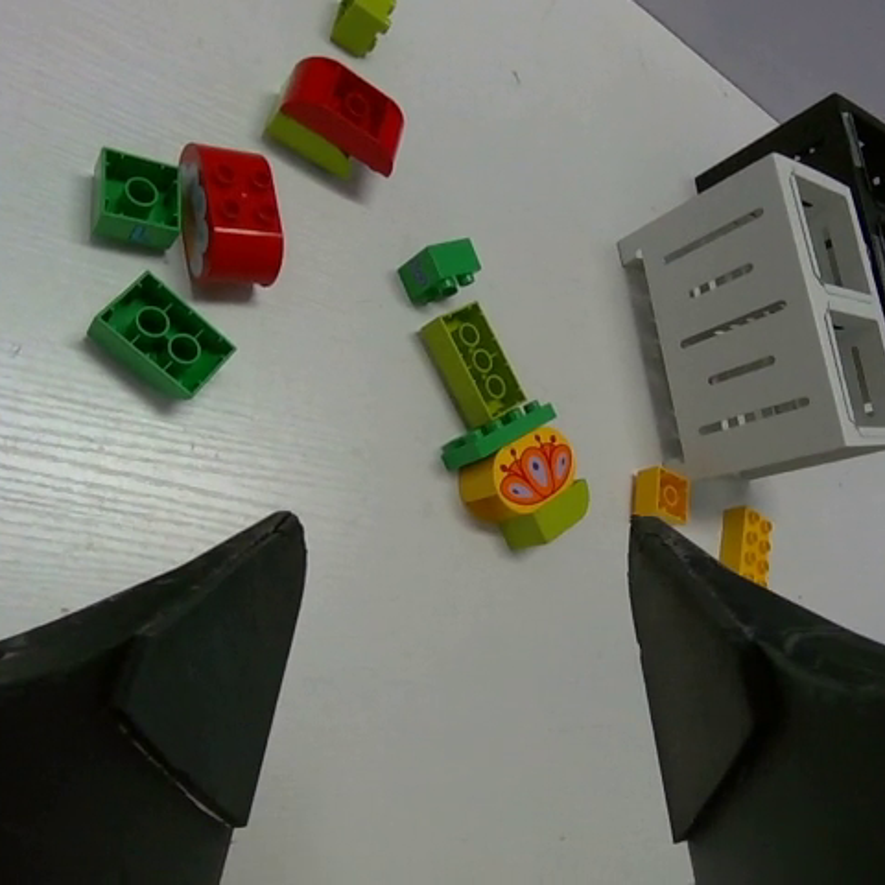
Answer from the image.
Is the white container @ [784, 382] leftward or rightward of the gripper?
Right

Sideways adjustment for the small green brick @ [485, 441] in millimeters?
2 mm right

